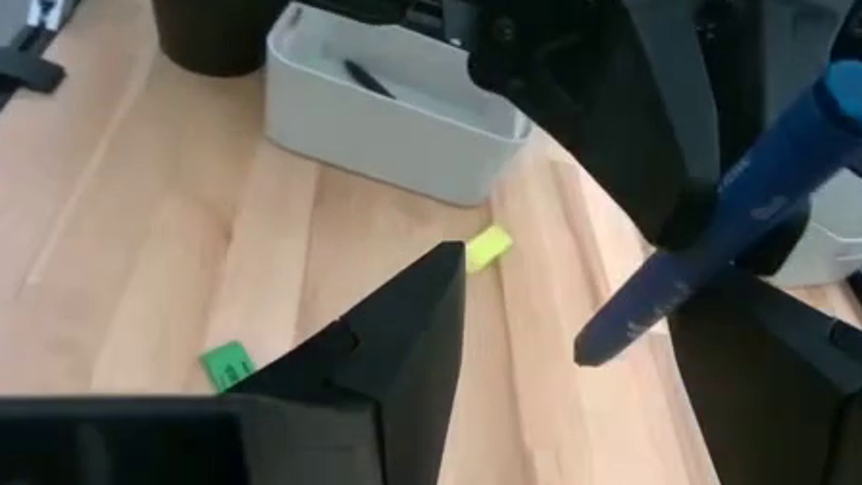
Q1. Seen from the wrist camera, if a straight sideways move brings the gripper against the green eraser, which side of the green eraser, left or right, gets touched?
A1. Right.

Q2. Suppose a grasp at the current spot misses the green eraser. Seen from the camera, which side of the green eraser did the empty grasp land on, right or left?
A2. Right.

